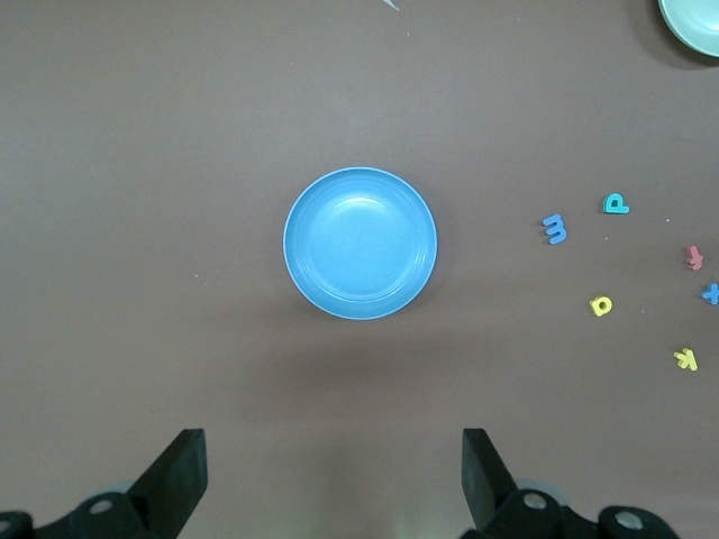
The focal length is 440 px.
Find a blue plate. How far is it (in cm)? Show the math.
Position in the image: (361, 233)
Endpoints: (284, 243), (436, 243)
Span in pixels = 436 - 284 = 152 px
Physical span: about 19.5 cm
Distance from the camera = focal length * physical span / span in pixels = 440 * 19.5 / 152 = 56.4 cm
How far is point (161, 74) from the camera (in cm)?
54.5
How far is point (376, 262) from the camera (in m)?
0.582
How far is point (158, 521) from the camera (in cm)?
11.6
